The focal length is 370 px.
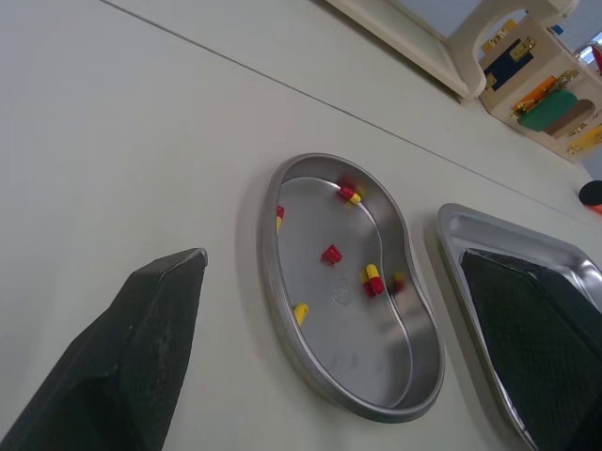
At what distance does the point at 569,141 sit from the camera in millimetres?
753

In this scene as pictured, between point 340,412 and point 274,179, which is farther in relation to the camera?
point 274,179

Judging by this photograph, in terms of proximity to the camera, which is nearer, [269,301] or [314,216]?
[269,301]

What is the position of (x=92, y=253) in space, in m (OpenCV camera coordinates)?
(-0.094, 0.012, 0.163)

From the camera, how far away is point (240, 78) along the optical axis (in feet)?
0.980

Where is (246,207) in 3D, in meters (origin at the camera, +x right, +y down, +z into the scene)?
(-0.035, -0.012, 0.228)

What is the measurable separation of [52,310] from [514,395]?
0.517 feet

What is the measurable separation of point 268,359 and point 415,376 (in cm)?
9.4

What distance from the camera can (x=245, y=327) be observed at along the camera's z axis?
0.183 metres

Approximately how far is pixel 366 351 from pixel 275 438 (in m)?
0.078

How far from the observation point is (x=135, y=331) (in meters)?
0.061

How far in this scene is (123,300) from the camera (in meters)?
0.068

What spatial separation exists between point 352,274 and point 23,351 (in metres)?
0.176

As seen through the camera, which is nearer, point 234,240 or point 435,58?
point 234,240

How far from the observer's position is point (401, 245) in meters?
0.262

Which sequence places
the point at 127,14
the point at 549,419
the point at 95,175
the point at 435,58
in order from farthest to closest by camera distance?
the point at 435,58, the point at 127,14, the point at 95,175, the point at 549,419

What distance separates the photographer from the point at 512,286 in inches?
3.14

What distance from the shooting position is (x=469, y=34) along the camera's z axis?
61.0cm

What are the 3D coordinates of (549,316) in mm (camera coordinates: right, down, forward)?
(46, 17, 68)

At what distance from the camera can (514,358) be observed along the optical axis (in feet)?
0.257

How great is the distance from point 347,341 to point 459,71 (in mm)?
562

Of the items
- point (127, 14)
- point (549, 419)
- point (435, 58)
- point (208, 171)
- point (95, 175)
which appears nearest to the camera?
point (549, 419)

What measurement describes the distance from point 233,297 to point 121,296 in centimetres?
12.2
